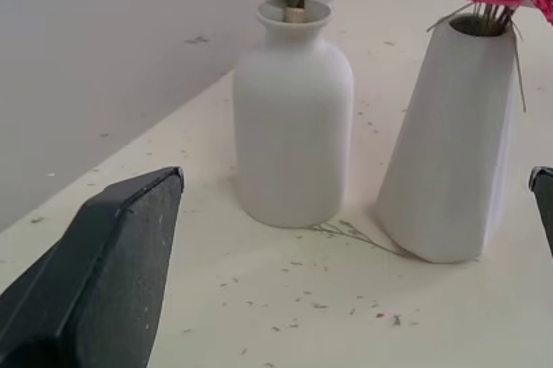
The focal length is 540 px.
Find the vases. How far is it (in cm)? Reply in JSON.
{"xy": [292, 130], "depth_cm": 31.6}
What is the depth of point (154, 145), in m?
0.439
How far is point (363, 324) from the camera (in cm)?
29.9
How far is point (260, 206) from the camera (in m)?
0.354
